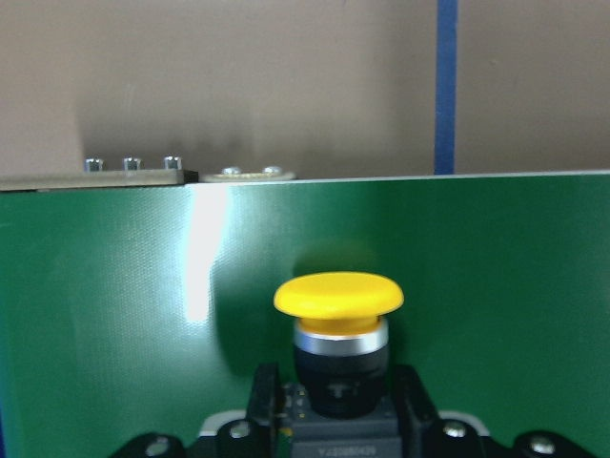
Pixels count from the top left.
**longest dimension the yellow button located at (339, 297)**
4.0 cm

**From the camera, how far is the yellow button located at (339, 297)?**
13.3 cm

